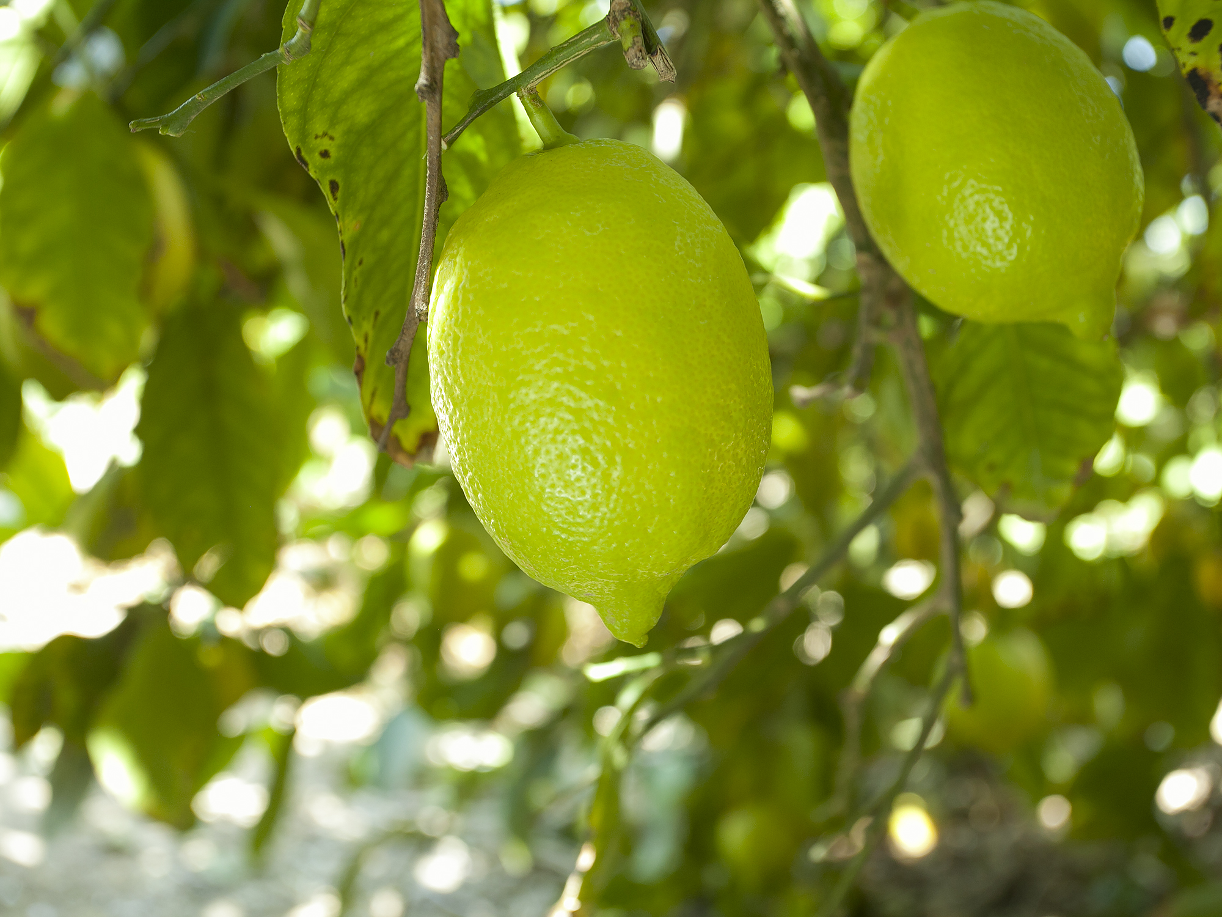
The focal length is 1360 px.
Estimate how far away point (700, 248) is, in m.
0.226
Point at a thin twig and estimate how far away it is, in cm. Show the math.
Pixel: (940, 478)
Opposite edges: (907, 309), (969, 702)
Span in pixels = sqrt((969 - 907)**2 + (702 - 309)**2) = 398 px
Physical span ~ 9.1 cm
Depth = focal length * physical span / span in pixels = 1360 * 9.1 / 398 = 31.1 cm
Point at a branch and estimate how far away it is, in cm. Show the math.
Pixel: (783, 600)
Opposite edges: (636, 735), (918, 466)
Span in pixels = sqrt((918 - 636)**2 + (735 - 466)**2) = 390 px
Physical span ~ 9.4 cm
Depth = focal length * physical span / span in pixels = 1360 * 9.4 / 390 = 32.8 cm
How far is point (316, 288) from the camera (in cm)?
39.7
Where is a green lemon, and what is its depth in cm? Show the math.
Pixel: (600, 374)
Opposite edges: (567, 147), (636, 642)
Span in pixels = sqrt((636 - 567)**2 + (642 - 147)**2) = 500 px
Physical span ~ 8.2 cm
Depth = focal length * physical span / span in pixels = 1360 * 8.2 / 500 = 22.3 cm
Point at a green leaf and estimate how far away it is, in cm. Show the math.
Pixel: (212, 449)
Opposite edges: (195, 307), (232, 603)
Span in pixels = sqrt((232 - 195)**2 + (603 - 307)**2) = 298 px
Physical span ~ 9.3 cm
Depth = focal length * physical span / span in pixels = 1360 * 9.3 / 298 = 42.4 cm
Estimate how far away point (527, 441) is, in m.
0.221
